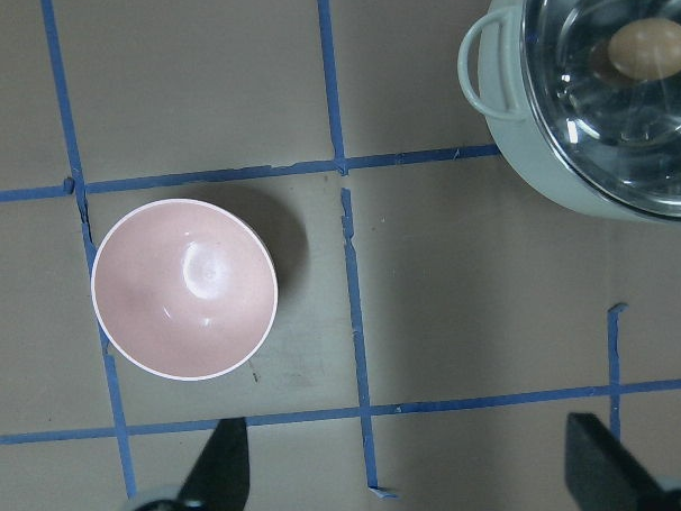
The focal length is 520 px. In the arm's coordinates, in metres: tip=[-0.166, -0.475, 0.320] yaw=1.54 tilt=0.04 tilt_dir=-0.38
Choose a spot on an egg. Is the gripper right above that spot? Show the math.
Egg: pixel (650, 49)
Spot straight below the gripper: (381, 254)
Offset right in the image ~ 0.191 m
Offset up in the image ~ 0.160 m
Image right, in the arm's axes = (cos(yaw), sin(yaw)) = (cos(1.54), sin(1.54)) = (0.031, 1.000)
Image up, in the arm's axes = (-sin(yaw), cos(yaw)) = (-1.000, 0.031)
Move = offset right * image right + offset up * image up = 0.191 * (0.031, 1.000) + 0.160 * (-1.000, 0.031) = (-0.154, 0.196) m
Goal = tip + move = (-0.166, -0.475) + (-0.154, 0.196) = (-0.320, -0.279) m
Distance to move = sqrt((-0.154)**2 + 0.196**2) = 0.249 m
Lined up (within 0.02 m)? 0.249 >= 0.02, so no
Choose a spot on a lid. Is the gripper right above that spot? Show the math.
Lid: pixel (625, 101)
Spot straight below the gripper: (381, 254)
Offset right in the image ~ 0.190 m
Offset up in the image ~ 0.128 m
Image right, in the arm's axes = (cos(yaw), sin(yaw)) = (cos(1.54), sin(1.54)) = (0.031, 1.000)
Image up, in the arm's axes = (-sin(yaw), cos(yaw)) = (-1.000, 0.031)
Move = offset right * image right + offset up * image up = 0.190 * (0.031, 1.000) + 0.128 * (-1.000, 0.031) = (-0.122, 0.194) m
Goal = tip + move = (-0.166, -0.475) + (-0.122, 0.194) = (-0.288, -0.281) m
Distance to move = sqrt((-0.122)**2 + 0.194**2) = 0.229 m
Lined up (within 0.02 m)? 0.229 >= 0.02, so no
